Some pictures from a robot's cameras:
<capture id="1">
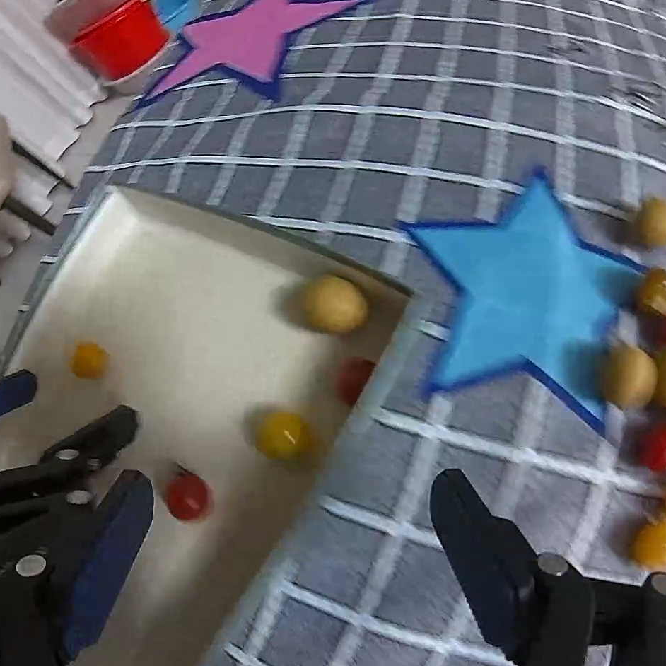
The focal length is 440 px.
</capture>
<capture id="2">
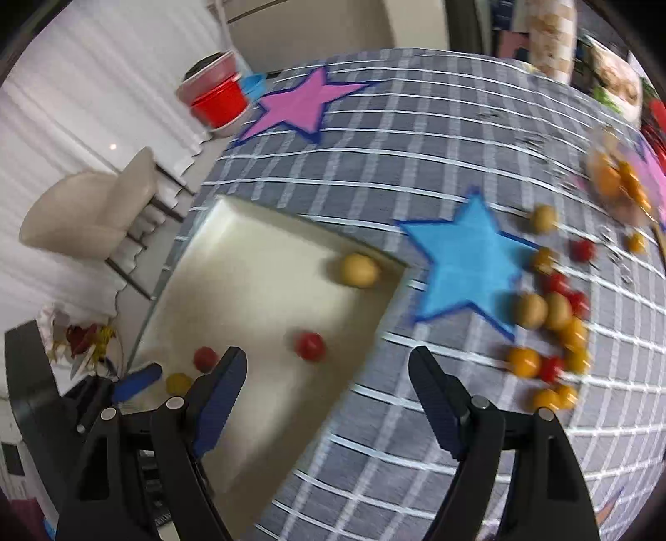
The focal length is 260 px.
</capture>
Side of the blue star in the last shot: right.
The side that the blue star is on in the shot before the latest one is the right.
